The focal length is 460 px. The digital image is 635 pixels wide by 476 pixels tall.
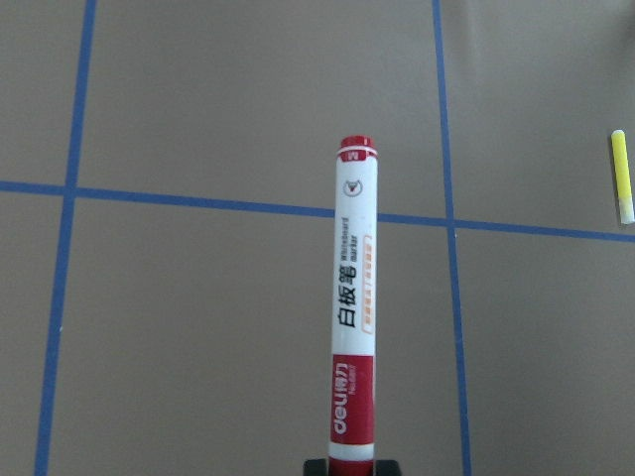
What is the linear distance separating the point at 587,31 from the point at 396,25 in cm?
35.2

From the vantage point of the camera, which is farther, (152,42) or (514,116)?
(514,116)

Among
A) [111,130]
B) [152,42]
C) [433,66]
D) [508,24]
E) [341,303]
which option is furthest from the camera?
[508,24]

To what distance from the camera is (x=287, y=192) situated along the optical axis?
1.653 ft

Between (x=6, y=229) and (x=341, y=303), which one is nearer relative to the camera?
(x=341, y=303)

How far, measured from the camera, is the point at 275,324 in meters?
0.47

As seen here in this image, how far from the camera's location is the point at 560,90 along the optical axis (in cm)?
67.6

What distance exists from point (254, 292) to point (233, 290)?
0.84 inches

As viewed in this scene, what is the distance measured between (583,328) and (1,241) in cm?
66.1

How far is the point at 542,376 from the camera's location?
55.8 cm

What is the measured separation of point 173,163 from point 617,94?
0.68 meters

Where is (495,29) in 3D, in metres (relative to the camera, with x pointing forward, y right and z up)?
(0.660, 0.256, 0.303)

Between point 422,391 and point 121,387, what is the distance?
30.7cm

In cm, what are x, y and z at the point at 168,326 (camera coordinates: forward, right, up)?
(43.7, -14.2, -8.2)

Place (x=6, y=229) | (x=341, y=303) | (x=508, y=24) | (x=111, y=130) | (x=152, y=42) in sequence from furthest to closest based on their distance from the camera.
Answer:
1. (x=508, y=24)
2. (x=152, y=42)
3. (x=111, y=130)
4. (x=6, y=229)
5. (x=341, y=303)

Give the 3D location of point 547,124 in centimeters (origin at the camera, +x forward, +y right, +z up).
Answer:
(65.4, 32.6, 16.4)

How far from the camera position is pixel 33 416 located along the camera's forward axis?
388 mm

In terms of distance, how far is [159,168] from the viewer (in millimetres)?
465

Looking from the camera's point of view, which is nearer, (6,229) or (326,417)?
(6,229)

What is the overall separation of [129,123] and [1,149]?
11.5cm

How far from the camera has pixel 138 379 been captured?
42.0 centimetres

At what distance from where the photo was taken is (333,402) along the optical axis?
159 mm

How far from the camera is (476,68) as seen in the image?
633 millimetres
